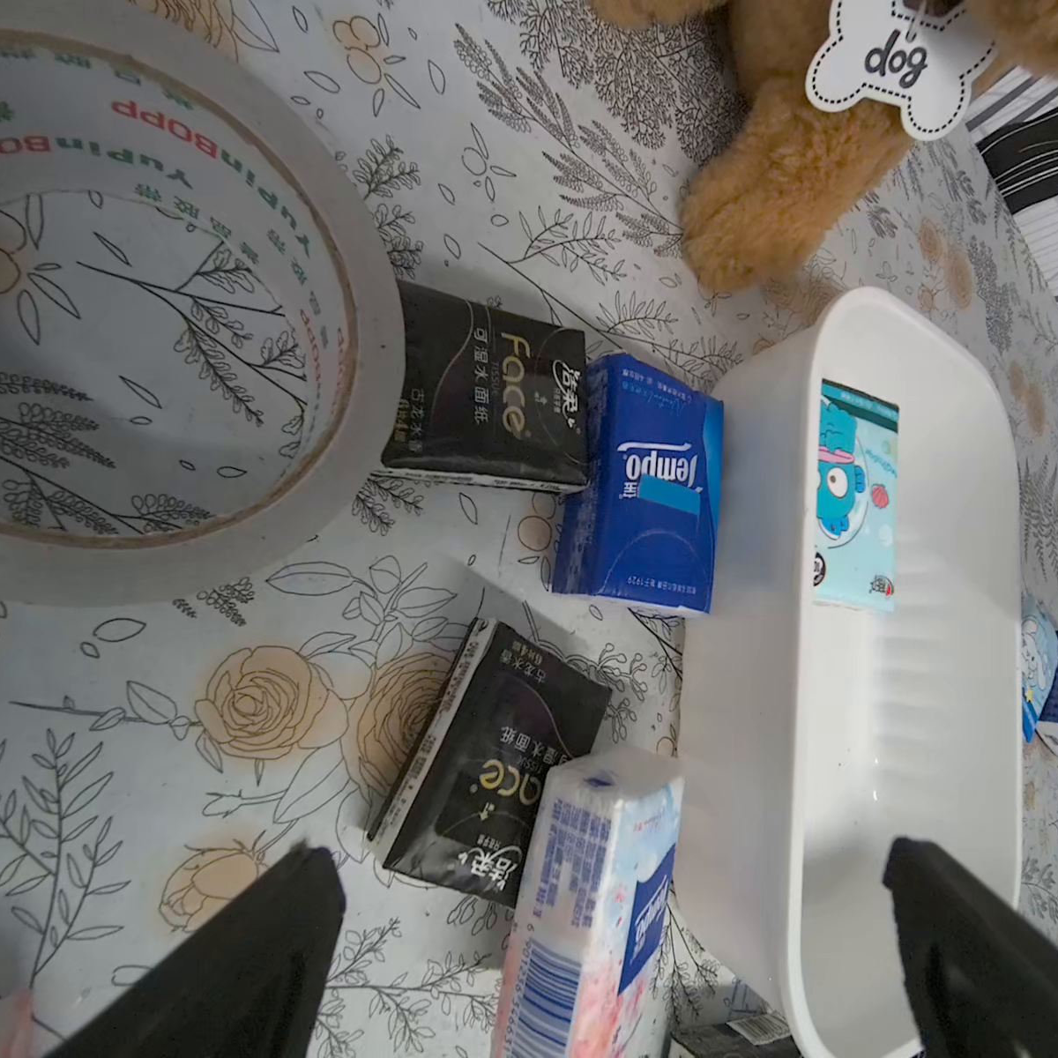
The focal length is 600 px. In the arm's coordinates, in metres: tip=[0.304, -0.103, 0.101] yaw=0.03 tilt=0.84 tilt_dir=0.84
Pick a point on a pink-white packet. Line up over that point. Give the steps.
Pink-white packet: pixel (596, 915)
Going straight down, the gripper lands at: (428, 769)
Offset right in the image ≈ 0.033 m
Offset up in the image ≈ -0.034 m
Image right, in the arm's axes = (cos(yaw), sin(yaw)) = (cos(0.03), sin(0.03)) = (1.000, 0.030)
Image up, in the arm's axes = (-sin(yaw), cos(yaw)) = (-0.030, 1.000)
Move = offset right × image right + offset up × image up = 0.033 × (1.000, 0.030) + (-0.034) × (-0.030, 1.000) = (0.034, -0.033) m
New position = tip + move = (0.304, -0.103) + (0.034, -0.033) = (0.338, -0.136) m
Length of the move = √(0.034² + (-0.033)²) = 0.047 m
Already lined up (within 0.02 m)? 0.047 ≥ 0.02, so no
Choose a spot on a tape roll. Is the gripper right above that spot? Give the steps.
Tape roll: pixel (47, 311)
Going straight down, the gripper lands at: (428, 769)
Offset right in the image ≈ -0.081 m
Offset up in the image ≈ 0.099 m
Image right, in the arm's axes = (cos(yaw), sin(yaw)) = (cos(0.03), sin(0.03)) = (1.000, 0.030)
Image up, in the arm's axes = (-sin(yaw), cos(yaw)) = (-0.030, 1.000)
Move = offset right × image right + offset up × image up = -0.081 × (1.000, 0.030) + 0.099 × (-0.030, 1.000) = (-0.084, 0.097) m
New position = tip + move = (0.304, -0.103) + (-0.084, 0.097) = (0.220, -0.006) m
Length of the move = √((-0.084)² + 0.097²) = 0.128 m
Lined up (within 0.02 m)? 0.128 ≥ 0.02, so no
